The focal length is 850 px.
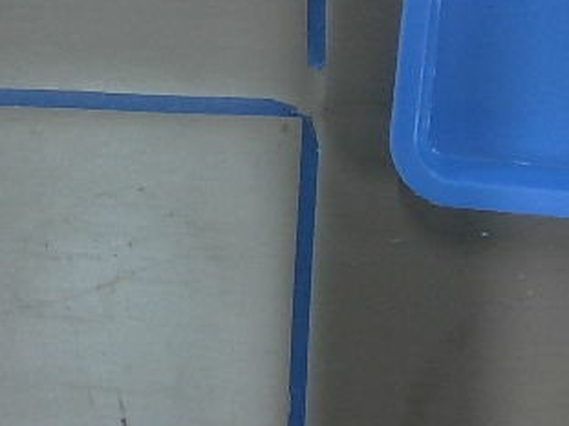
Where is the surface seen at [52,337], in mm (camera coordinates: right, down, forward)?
(-138, 74, 507)

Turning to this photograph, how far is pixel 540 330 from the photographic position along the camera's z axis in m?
0.51

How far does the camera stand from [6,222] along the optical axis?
19.41 inches

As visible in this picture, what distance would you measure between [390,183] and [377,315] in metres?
0.08

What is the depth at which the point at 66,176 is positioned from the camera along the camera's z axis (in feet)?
1.60

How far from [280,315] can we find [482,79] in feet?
0.58

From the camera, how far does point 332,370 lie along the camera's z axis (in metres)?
0.51

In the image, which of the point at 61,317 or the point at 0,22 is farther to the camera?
the point at 61,317

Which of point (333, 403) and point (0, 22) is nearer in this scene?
point (0, 22)

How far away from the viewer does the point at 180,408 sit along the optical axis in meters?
0.52

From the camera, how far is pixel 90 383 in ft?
1.68

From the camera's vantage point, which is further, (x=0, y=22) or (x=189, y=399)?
(x=189, y=399)

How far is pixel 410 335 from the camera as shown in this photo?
19.96 inches

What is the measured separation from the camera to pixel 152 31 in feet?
1.55

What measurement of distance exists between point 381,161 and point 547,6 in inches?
4.96

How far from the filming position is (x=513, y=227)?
1.621ft

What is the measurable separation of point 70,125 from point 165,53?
0.226 ft

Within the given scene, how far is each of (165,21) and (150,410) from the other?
231mm

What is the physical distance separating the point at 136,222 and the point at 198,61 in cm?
10.0

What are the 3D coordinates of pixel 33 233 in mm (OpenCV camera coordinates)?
(-147, 12, 494)

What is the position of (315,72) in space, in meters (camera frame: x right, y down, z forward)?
(0.018, -0.080, 0.477)
